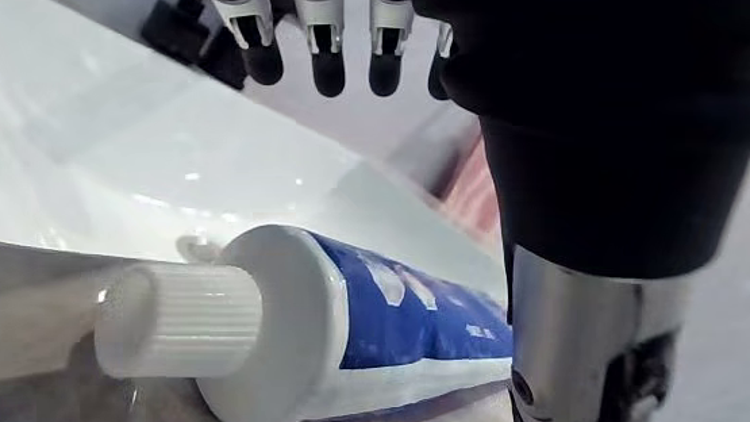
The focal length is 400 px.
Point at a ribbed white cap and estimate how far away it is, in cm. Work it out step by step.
Location: (172, 319)
Edges: (178, 265), (178, 376)
Span in the image = 376 - 265 = 111 px
Real span ≈ 1.6 cm
Distance from the camera = focal length * real span / span in the image = 400 * 1.6 / 111 = 5.8 cm
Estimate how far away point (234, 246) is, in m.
0.08
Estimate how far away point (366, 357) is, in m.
0.07
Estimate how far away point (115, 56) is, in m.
0.32
